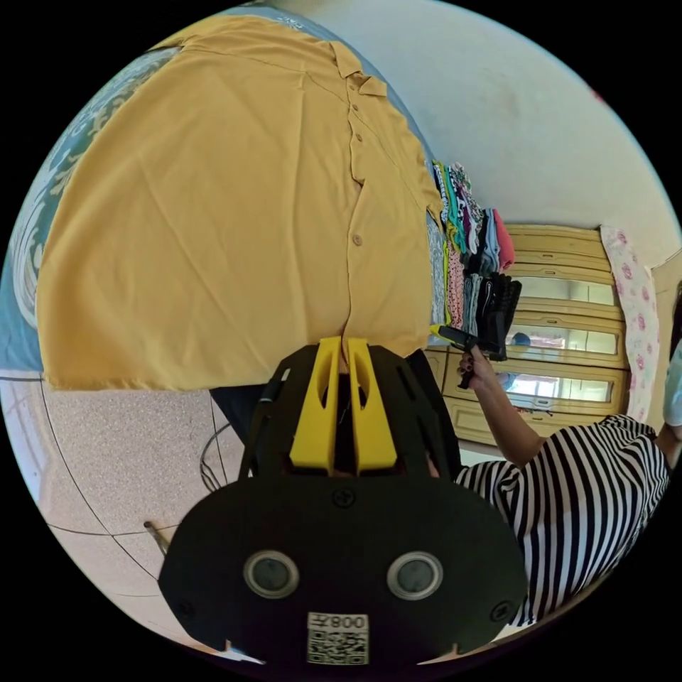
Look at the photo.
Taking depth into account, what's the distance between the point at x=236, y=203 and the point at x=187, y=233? 5 cm
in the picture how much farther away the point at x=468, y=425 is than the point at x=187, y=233 150 cm
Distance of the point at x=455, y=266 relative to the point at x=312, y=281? 87 cm
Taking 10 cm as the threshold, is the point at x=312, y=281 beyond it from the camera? yep
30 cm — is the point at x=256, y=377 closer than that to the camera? yep
